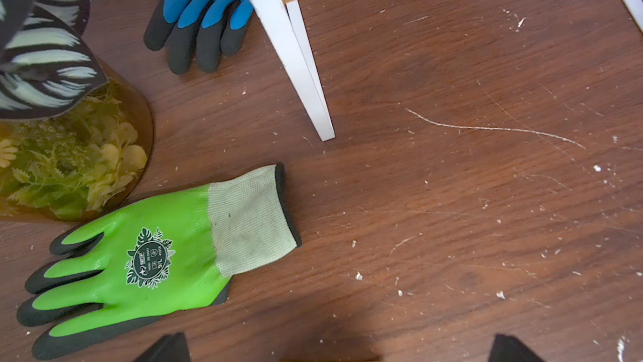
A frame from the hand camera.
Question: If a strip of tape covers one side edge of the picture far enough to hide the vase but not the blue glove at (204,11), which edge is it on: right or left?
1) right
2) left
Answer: 2)

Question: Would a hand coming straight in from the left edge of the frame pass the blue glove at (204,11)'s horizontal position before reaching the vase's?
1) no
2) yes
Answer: 1)

